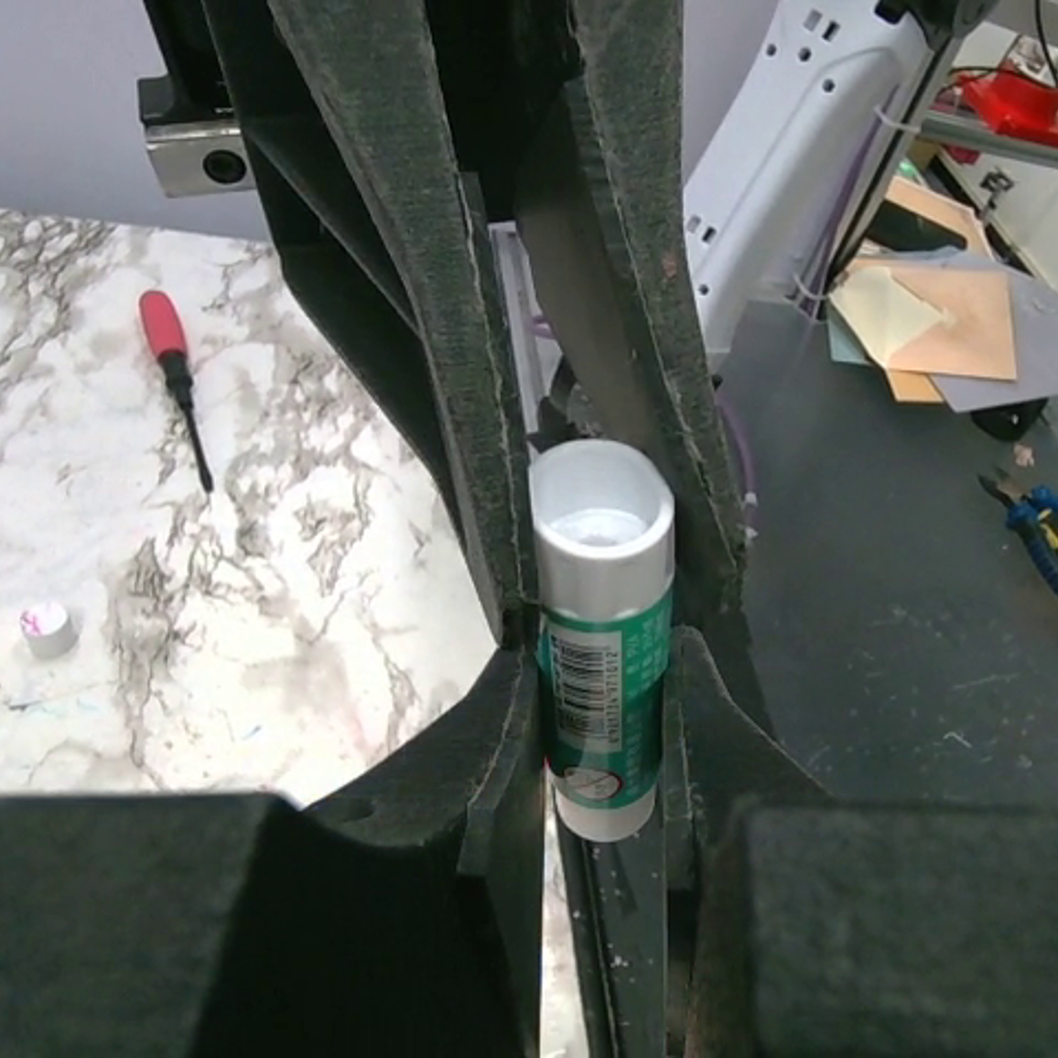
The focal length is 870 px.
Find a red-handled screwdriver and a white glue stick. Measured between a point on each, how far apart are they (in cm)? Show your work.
Red-handled screwdriver: at (166, 340), depth ≈ 55.0 cm
White glue stick: at (602, 505), depth ≈ 10.6 cm
Gap in the image plane ≈ 32.9 cm
Depth gap = 55.0 - 10.6 = 44.4 cm
Total distance = sqrt(gap in the image plane^2 + depth gap^2) = sqrt(32.9^2 + 44.4^2) = 55.3 cm
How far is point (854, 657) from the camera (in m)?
0.570
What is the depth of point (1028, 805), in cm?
53.7
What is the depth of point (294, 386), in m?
0.580
